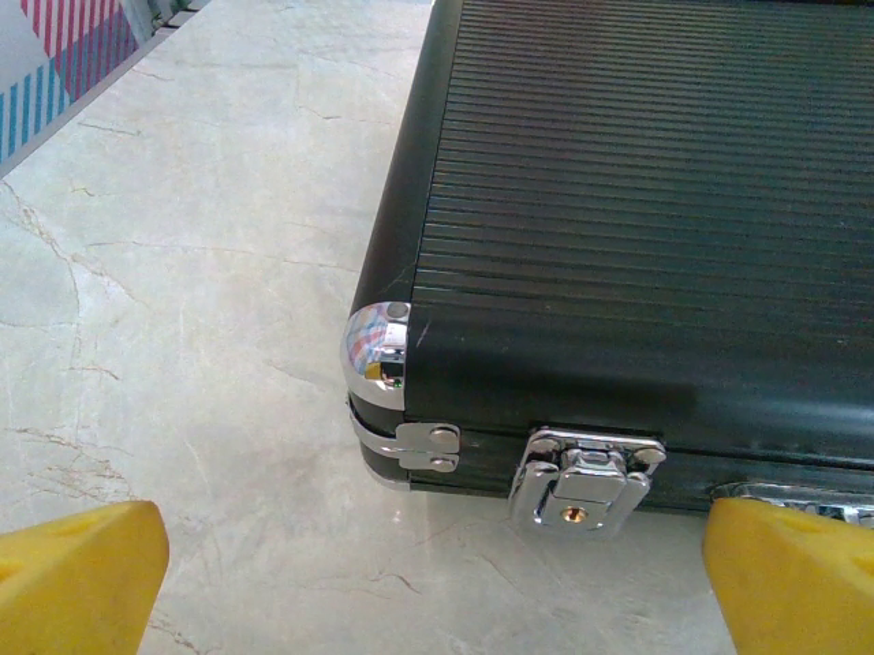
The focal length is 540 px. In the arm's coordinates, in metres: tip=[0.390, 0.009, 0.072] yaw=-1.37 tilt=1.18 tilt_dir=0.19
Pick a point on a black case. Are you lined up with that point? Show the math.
Black case: pixel (623, 239)
Where the gripper would land, going straight down: (426, 612)
Error right in the image ≈ 0.041 m
Error up in the image ≈ 0.056 m
Image right, in the arm's axes = (cos(yaw), sin(yaw)) = (cos(-1.37), sin(-1.37)) = (0.199, -0.980)
Image up, in the arm's axes = (-sin(yaw), cos(yaw)) = (0.980, 0.199)
Move = error right × image right + error up × image up = 0.041 × (0.199, -0.980) + 0.056 × (0.980, 0.199) = (0.063, -0.029) m
Goal = tip + move = (0.390, 0.009) + (0.063, -0.029) = (0.453, -0.020) m
Length of the move = √(0.063² + (-0.029)²) = 0.069 m
Lined up (within 0.02 m)? 0.069 ≥ 0.02, so no
